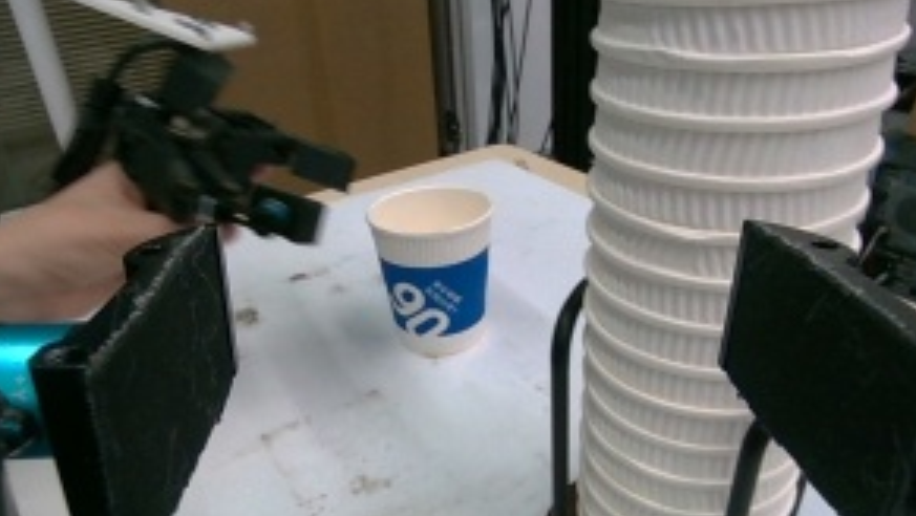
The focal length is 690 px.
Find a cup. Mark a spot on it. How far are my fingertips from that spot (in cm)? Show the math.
Where the fingertips would meet: pixel (478, 353), depth: about 11.2 cm
Cup: pixel (432, 325), depth: about 43.1 cm
Ahead = object depth - fingertip depth = 43.1 - 11.2 = 31.9 cm
Right of the fingertips: about -0.3 cm
Down from the fingertips: about 0.6 cm
Distance = sqrt(ahead^2 + right^2 + down^2) = sqrt(31.9^2 + (-0.3)^2 + 0.6^2) = 31.9 cm
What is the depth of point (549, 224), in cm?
60.6
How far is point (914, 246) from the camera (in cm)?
139.2
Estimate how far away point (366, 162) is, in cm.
201.3
